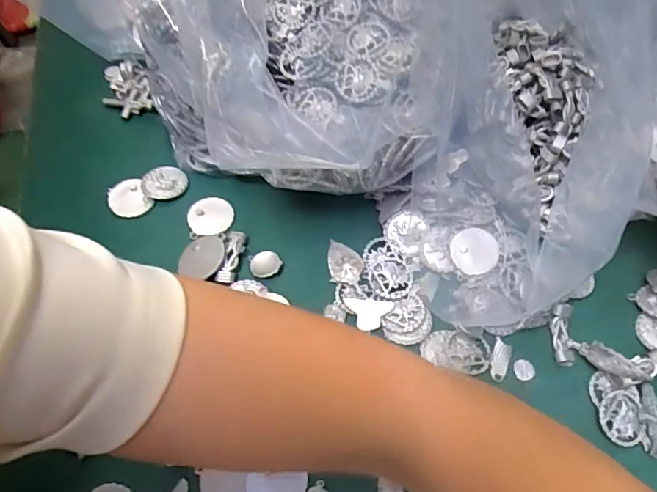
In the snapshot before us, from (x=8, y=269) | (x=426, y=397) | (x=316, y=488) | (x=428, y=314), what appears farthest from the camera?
(x=428, y=314)

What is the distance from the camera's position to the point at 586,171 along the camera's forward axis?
1.212 feet

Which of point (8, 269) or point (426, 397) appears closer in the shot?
point (8, 269)

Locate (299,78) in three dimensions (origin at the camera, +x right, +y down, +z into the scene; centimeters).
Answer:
(-2.1, -12.8, 37.0)

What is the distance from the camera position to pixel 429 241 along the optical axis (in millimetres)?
382

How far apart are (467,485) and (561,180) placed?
0.261 m

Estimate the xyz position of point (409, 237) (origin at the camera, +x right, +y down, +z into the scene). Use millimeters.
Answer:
(66, -7, 388)

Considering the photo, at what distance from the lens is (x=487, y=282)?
36.2 cm

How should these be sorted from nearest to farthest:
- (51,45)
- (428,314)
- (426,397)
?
1. (426,397)
2. (428,314)
3. (51,45)

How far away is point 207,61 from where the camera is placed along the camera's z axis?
0.331 m

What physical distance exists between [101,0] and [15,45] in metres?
1.384

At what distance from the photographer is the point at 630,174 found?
363mm

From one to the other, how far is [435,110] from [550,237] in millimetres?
134

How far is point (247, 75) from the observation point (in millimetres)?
293

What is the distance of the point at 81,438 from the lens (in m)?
0.175

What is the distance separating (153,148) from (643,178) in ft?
1.463

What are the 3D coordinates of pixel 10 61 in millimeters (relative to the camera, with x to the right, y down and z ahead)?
(-961, -565, 1547)

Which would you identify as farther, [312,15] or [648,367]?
[312,15]

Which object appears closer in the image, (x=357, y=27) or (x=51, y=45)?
(x=357, y=27)

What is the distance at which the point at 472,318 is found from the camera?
1.159ft

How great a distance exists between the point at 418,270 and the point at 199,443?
229mm

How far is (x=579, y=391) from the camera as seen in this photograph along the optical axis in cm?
33.0

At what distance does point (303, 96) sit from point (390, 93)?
0.066 metres
